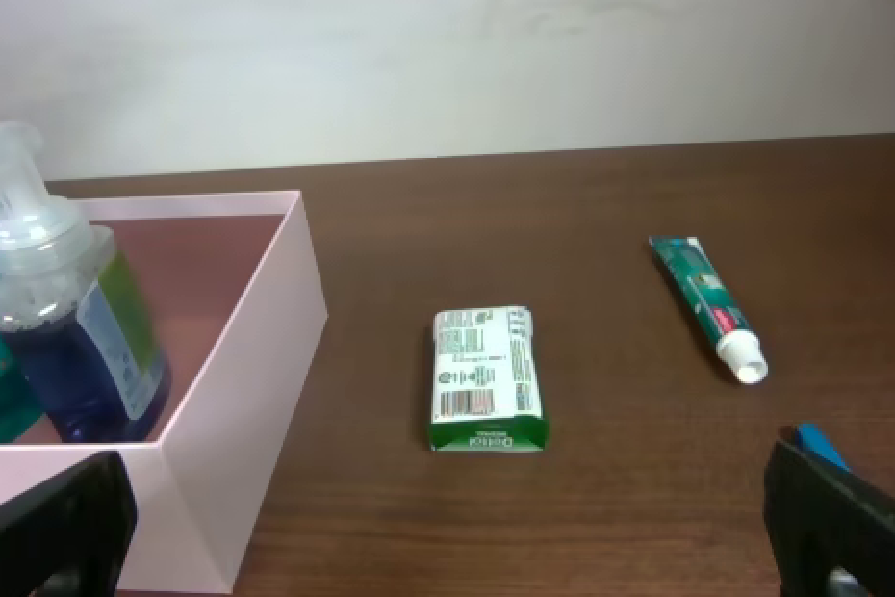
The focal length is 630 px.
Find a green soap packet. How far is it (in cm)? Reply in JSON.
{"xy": [485, 418], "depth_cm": 29.1}
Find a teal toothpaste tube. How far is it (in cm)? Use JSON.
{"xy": [678, 249], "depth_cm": 42.0}
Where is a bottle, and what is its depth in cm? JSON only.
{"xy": [66, 307], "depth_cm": 30.7}
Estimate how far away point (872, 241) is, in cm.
43.4
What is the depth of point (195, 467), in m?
0.227
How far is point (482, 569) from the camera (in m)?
0.257
